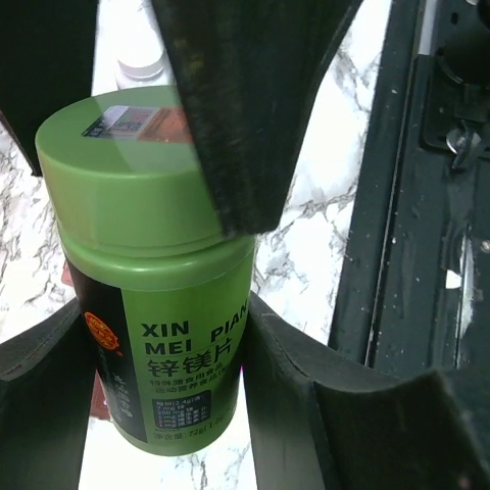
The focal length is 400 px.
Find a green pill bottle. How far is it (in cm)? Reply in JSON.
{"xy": [162, 286], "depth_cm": 8.4}
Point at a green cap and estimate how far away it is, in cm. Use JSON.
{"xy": [127, 188], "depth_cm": 7.0}
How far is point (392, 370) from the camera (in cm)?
31.0
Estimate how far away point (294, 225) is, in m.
0.348
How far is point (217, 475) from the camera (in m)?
0.290
